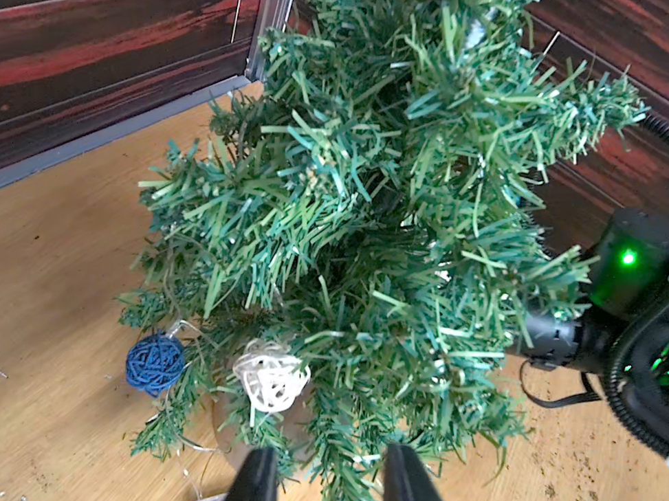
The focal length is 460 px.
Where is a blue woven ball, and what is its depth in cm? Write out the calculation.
Pixel: (153, 367)
Endpoints: (135, 344), (174, 383)
Apparent span = √((174 - 135)² + (383 - 344)²) = 55 px
Real span ≈ 2.8 cm
Depth = focal length · real span / apparent span = 460 · 2.8 / 55 = 23.4 cm
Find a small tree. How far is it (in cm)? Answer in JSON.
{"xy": [346, 229], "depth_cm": 18.9}
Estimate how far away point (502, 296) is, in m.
0.174
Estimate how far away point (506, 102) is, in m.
0.168
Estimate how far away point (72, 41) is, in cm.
46.1
